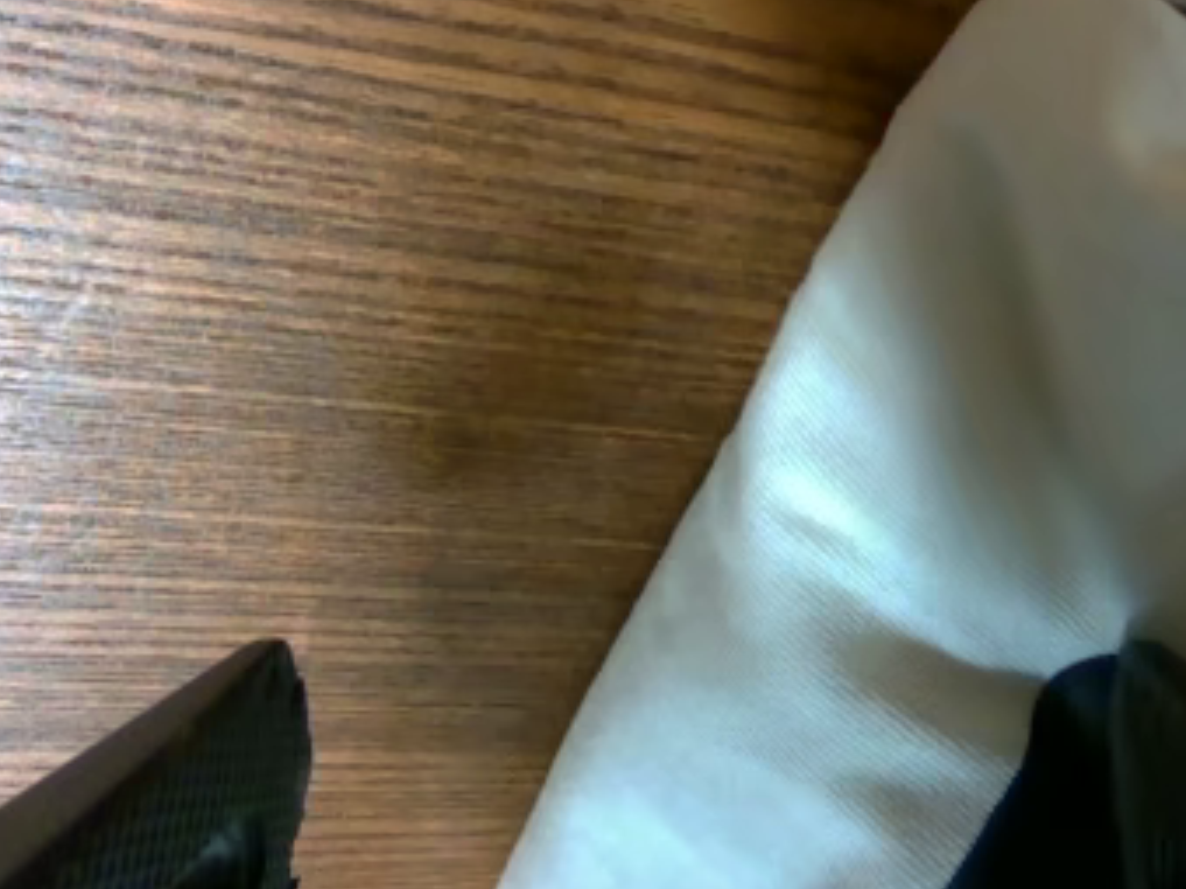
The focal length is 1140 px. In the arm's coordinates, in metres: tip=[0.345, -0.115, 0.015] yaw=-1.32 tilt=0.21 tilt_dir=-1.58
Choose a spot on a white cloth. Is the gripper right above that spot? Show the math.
White cloth: at (1100, 428)
Going straight down, the gripper lands at: (653, 487)
Gap right in the picture: about 0.041 m
Gap up in the picture: about 0.013 m
Picture right, in the arm's axes = (cos(yaw), sin(yaw)) = (cos(-1.32), sin(-1.32)) = (0.248, -0.969)
Picture up, in the arm's axes = (-sin(yaw), cos(yaw)) = (0.969, 0.248)
Move = gap right * picture right + gap up * picture up = 0.041 * (0.248, -0.969) + 0.013 * (0.969, 0.248) = (0.023, -0.037) m
Target = tip + move = (0.345, -0.115) + (0.023, -0.037) = (0.368, -0.152) m
Distance to move = sqrt(0.023^2 + (-0.037)^2) = 0.044 m
Lined up (within 0.02 m)? 0.044 >= 0.02, so no
